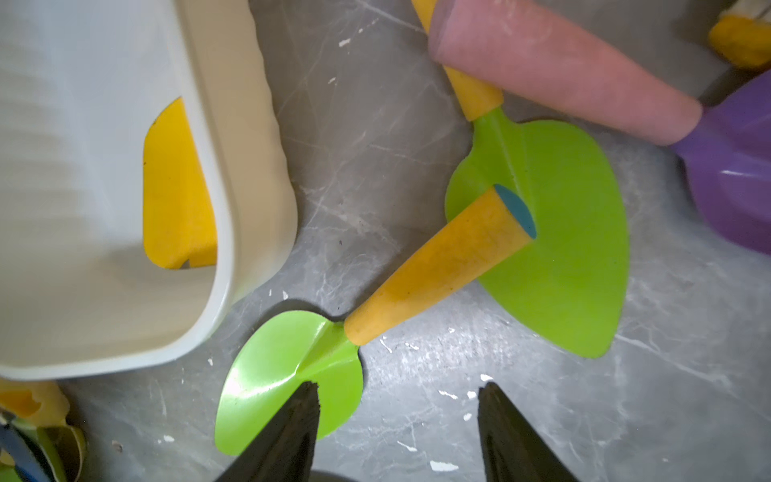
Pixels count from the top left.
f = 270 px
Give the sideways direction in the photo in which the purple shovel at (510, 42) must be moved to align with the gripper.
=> left
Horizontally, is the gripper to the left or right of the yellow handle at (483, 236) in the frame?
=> left
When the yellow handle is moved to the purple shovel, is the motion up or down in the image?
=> up
